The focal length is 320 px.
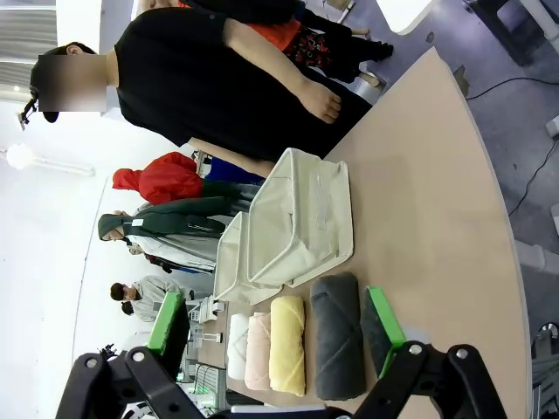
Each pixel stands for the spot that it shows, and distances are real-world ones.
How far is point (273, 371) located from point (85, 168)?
5018 millimetres

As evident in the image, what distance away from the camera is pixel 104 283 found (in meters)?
4.57

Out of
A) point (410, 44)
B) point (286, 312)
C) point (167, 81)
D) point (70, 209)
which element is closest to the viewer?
point (286, 312)

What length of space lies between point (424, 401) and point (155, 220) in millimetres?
2131

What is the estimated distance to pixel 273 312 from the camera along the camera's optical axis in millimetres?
701

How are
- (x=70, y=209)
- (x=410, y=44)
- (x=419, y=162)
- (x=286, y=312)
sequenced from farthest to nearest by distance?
(x=70, y=209) → (x=410, y=44) → (x=286, y=312) → (x=419, y=162)

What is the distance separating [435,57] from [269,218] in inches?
22.41

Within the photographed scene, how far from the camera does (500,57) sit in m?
1.10

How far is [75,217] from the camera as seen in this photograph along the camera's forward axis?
179.06 inches

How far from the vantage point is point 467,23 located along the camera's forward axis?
1299 mm

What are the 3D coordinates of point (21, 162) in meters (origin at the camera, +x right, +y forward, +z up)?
(-4.190, 3.829, 0.851)

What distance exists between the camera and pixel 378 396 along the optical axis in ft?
0.25

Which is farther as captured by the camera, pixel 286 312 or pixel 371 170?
pixel 286 312

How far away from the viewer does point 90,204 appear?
474.8cm

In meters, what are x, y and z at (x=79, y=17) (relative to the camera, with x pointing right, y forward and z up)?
(-1.885, 2.099, 1.848)

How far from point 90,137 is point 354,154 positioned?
4645 mm

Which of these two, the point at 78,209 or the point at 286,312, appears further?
the point at 78,209

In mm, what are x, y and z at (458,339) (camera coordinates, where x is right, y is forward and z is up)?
(218, 324, -152)

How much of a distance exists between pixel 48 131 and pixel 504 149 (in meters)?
5.35

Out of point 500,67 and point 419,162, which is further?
point 500,67

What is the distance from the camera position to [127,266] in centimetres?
488.3

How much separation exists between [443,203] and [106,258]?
213.55 inches

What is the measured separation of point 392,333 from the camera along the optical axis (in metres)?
0.10
